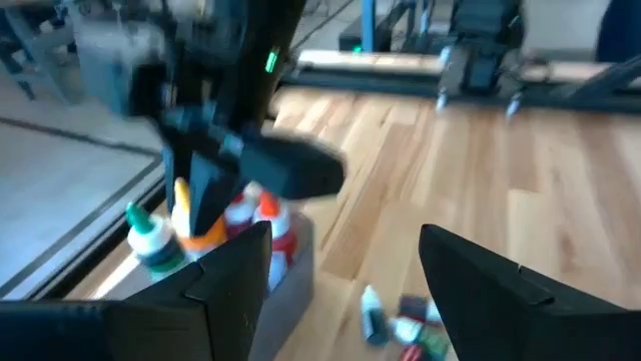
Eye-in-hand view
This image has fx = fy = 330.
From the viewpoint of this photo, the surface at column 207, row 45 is 0.168 m away.
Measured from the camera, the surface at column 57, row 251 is 1.562 m away.
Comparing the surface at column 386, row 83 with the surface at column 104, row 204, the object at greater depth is the surface at column 104, row 204.
